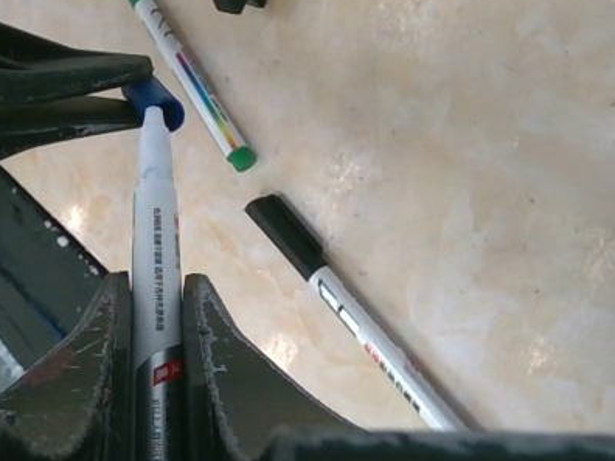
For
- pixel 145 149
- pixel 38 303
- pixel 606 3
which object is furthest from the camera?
pixel 38 303

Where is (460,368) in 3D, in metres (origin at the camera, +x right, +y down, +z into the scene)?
(0.052, 0.048, 0.251)

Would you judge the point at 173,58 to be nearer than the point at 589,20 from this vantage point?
No

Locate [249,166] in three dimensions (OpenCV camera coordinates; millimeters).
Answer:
(-26, -28, 291)

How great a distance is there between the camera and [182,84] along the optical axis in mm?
298

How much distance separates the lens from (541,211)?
225 mm

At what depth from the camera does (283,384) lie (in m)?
0.09

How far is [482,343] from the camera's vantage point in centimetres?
24.4

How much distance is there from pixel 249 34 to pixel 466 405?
0.17 meters

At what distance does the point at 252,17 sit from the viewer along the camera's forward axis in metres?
0.28

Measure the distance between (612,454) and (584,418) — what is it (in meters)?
0.21

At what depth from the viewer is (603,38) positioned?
20.6 centimetres

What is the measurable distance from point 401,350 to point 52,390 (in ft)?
0.66

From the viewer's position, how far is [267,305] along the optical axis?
0.30 meters

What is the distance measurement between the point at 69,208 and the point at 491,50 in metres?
0.26

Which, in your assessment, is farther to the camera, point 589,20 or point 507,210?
point 507,210

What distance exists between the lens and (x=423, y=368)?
25.9cm

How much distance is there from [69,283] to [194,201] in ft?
0.42

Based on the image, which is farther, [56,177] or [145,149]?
[56,177]

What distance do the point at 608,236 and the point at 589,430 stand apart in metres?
0.06

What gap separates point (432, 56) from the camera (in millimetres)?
238

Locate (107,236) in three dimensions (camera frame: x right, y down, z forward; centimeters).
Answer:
(-11.3, 0.4, 36.6)

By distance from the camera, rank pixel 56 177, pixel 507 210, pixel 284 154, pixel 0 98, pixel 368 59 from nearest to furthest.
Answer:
1. pixel 0 98
2. pixel 507 210
3. pixel 368 59
4. pixel 284 154
5. pixel 56 177
